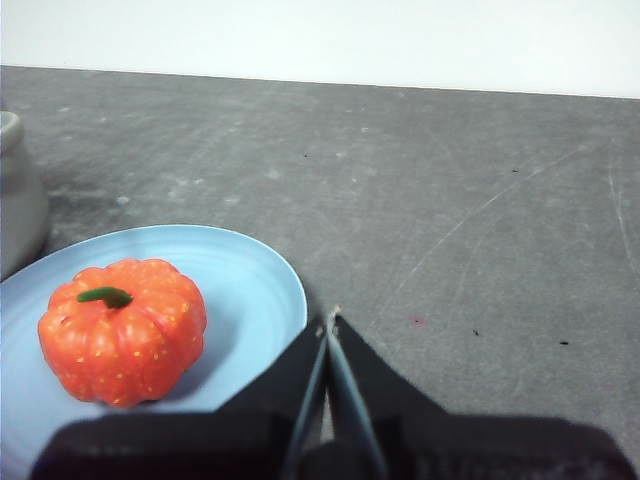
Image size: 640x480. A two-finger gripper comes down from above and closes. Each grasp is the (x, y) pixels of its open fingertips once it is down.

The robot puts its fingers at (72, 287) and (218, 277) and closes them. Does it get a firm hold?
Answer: No

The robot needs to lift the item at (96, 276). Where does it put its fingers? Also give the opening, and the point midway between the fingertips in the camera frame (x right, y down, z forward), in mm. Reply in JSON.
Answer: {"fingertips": [[34, 364], [210, 297]], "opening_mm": 90, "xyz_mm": [-106, 48, 241]}

